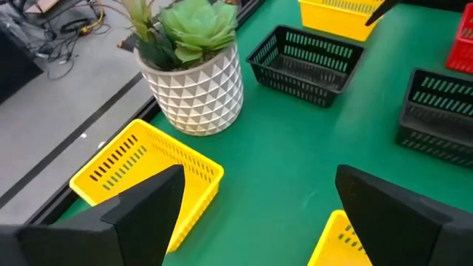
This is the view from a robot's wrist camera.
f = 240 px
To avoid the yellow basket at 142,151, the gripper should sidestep right.
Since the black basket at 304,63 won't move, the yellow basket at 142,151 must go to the right in the image to meet it.
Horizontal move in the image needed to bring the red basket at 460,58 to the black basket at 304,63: left.
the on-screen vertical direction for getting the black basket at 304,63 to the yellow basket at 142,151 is down
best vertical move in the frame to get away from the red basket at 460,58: down
